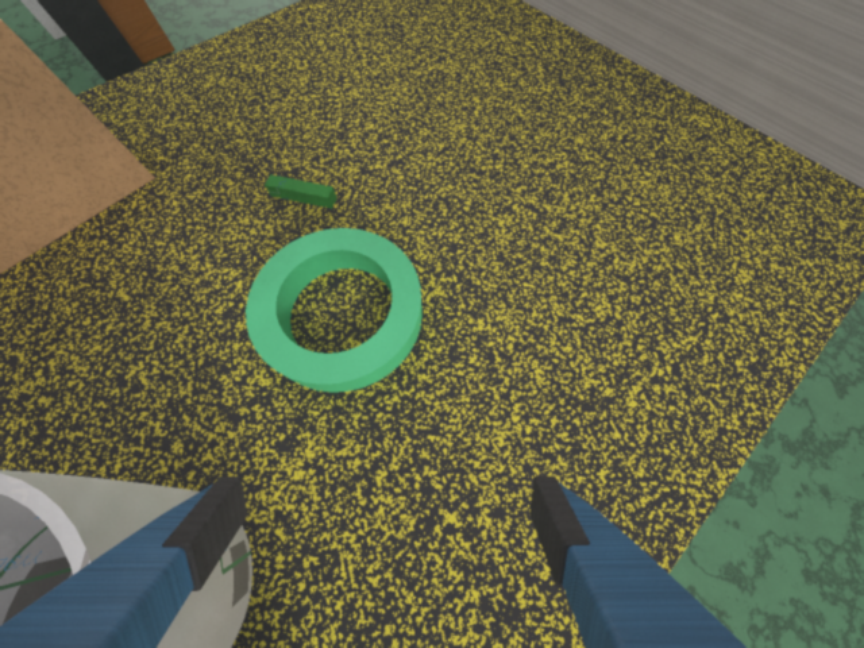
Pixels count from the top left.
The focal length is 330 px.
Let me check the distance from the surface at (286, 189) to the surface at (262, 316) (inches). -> 4.6
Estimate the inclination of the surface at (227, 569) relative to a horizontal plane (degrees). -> 82
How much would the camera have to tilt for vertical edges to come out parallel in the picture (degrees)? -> 67
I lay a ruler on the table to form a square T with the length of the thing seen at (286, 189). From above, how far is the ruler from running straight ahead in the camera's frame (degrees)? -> 14
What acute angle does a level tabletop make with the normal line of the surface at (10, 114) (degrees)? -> 0
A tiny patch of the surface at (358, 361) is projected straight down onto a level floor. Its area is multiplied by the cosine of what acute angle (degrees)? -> 0
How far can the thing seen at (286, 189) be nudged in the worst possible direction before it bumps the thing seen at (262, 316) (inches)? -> 1.6
